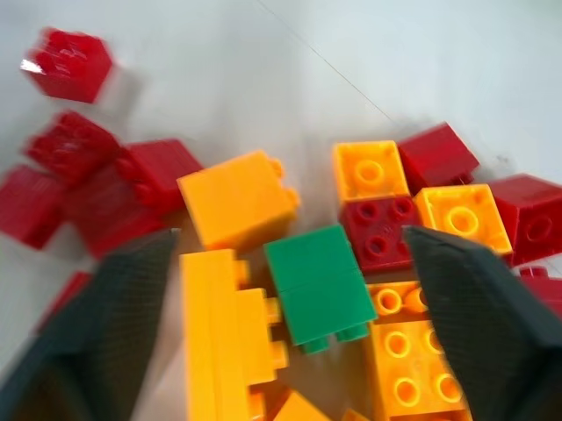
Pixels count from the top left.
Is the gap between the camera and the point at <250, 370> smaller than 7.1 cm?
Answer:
nope
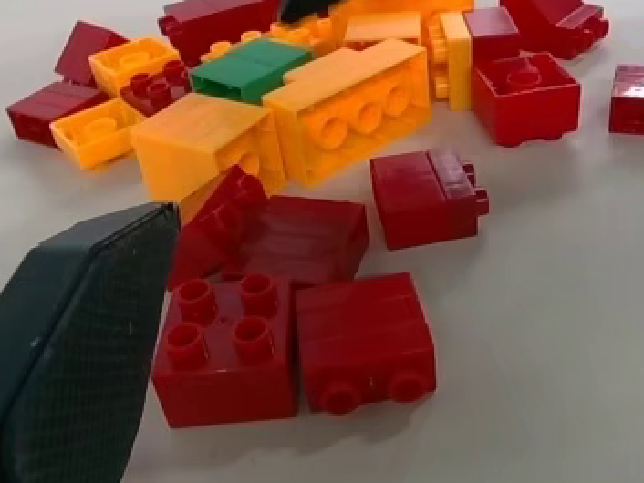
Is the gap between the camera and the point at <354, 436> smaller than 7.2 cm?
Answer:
nope
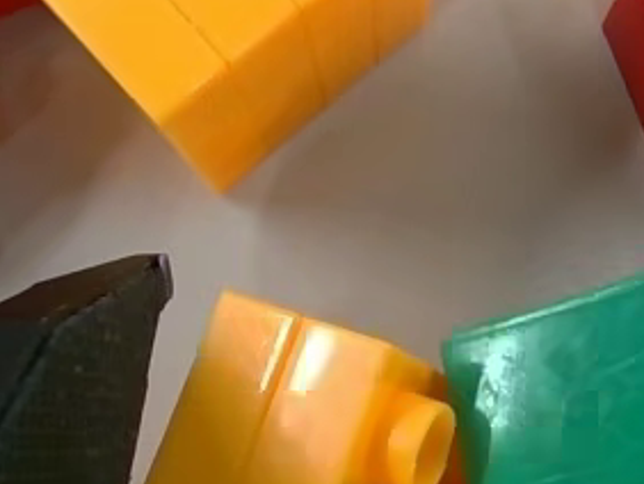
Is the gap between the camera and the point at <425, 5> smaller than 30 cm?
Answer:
yep
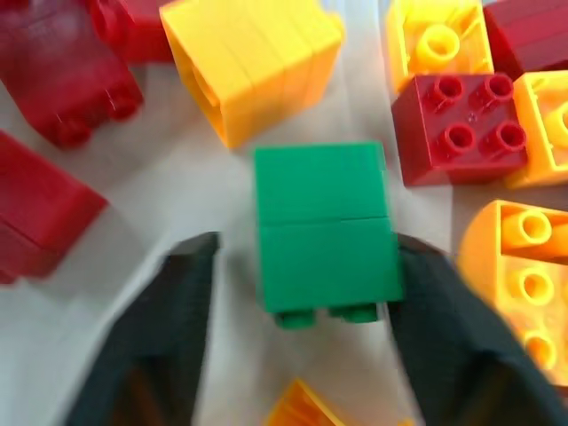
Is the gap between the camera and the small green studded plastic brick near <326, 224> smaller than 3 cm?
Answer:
nope
